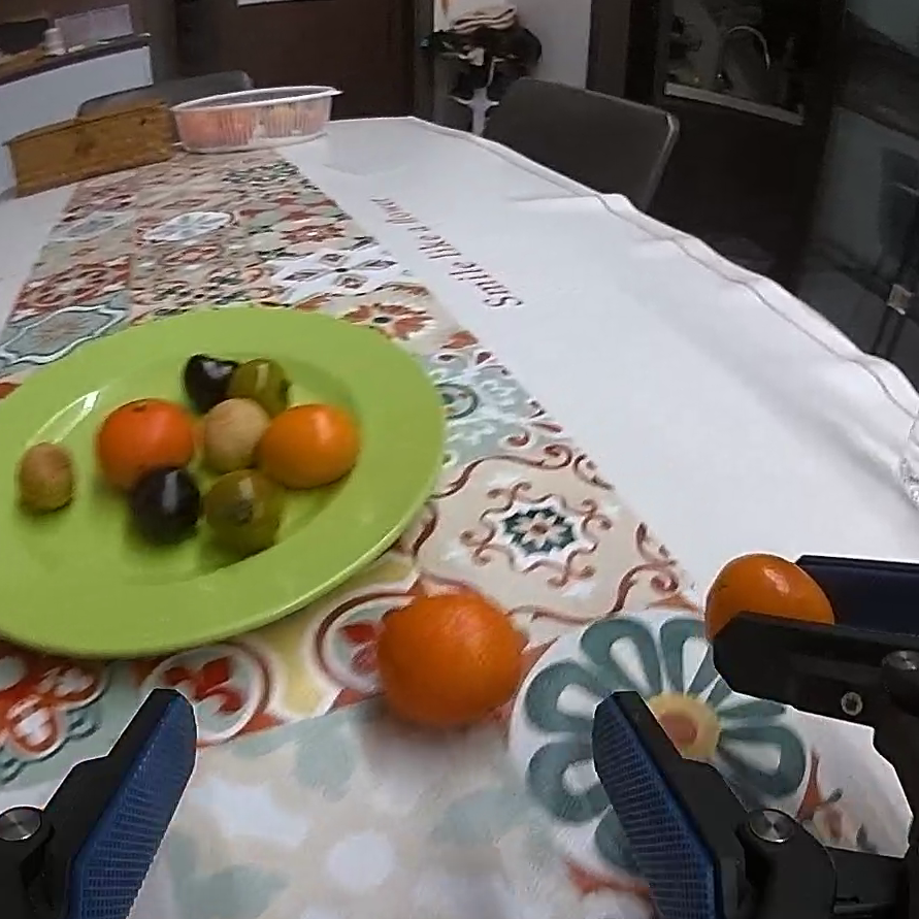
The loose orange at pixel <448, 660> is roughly 1.6 inches across.
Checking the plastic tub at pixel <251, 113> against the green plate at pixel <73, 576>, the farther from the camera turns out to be the plastic tub.
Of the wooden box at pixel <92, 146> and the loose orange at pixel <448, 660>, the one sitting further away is the wooden box.
